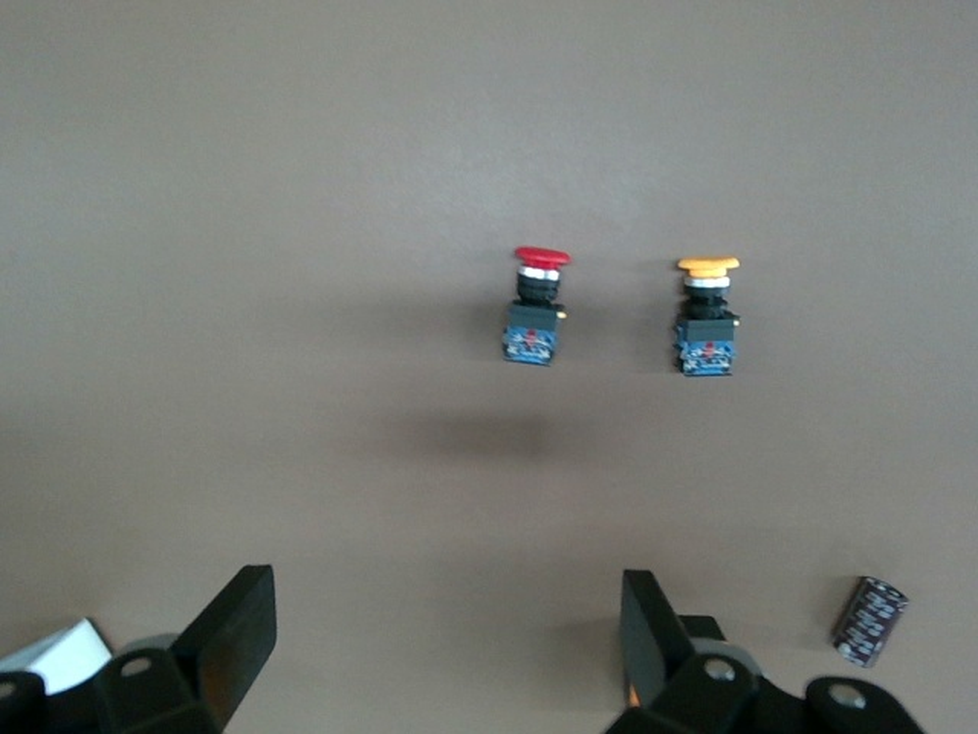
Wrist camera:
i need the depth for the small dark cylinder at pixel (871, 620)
About 44.7 centimetres
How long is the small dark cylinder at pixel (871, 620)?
About 6.8 centimetres
